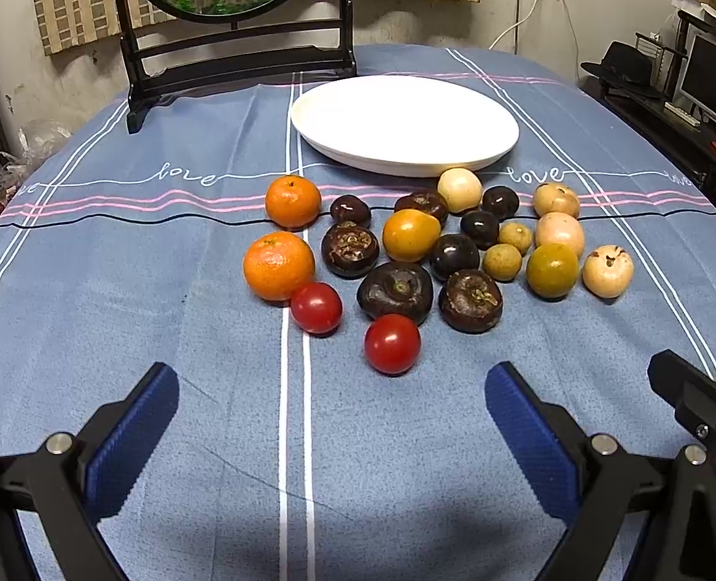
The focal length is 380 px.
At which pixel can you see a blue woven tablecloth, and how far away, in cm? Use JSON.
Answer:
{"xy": [147, 297], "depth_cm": 24.1}

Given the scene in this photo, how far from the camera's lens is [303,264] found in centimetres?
23.3

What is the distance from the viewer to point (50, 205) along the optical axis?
31.0cm

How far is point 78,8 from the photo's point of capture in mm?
675

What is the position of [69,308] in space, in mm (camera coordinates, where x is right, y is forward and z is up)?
(-220, 229, -19)

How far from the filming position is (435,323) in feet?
0.774

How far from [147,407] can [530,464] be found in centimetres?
9.9

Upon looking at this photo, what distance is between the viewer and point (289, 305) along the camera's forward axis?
0.244 m

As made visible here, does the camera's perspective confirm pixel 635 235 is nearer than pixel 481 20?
Yes

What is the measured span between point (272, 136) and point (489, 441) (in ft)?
1.234

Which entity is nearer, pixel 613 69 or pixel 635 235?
pixel 635 235

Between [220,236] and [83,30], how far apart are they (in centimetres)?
114.1

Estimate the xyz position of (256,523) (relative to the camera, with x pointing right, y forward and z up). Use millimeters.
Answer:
(-46, 153, -114)

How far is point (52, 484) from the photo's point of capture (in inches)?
1.88

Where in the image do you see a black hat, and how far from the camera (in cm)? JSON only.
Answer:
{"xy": [626, 58], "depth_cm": 85.2}

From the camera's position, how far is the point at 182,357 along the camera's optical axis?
0.211m

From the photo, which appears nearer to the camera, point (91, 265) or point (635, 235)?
point (91, 265)

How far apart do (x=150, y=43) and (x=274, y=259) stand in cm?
120.5

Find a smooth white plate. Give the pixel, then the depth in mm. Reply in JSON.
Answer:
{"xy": [404, 123], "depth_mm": 415}

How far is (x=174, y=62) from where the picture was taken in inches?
38.39
